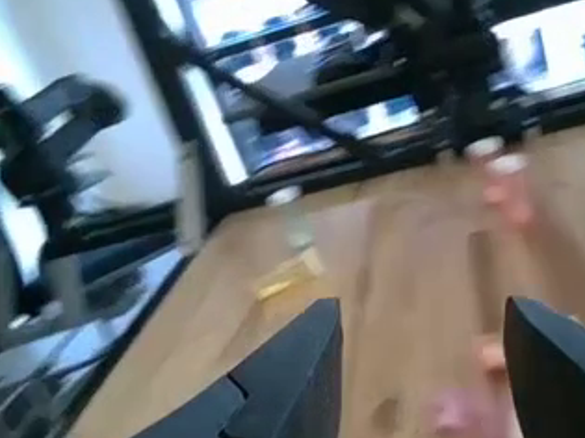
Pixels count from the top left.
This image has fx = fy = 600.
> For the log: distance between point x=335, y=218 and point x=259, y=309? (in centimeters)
About 17.3 centimeters.
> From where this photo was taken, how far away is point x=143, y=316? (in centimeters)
About 61.0 centimeters.
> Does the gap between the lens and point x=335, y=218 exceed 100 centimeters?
No.
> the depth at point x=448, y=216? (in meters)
About 0.577 meters.
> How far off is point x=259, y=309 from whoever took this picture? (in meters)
About 0.540 meters.
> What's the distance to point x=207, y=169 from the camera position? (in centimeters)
About 79.6 centimeters.
